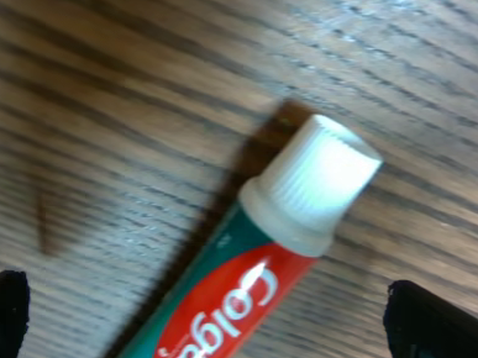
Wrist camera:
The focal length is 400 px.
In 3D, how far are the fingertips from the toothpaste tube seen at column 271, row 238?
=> 27 millimetres away.
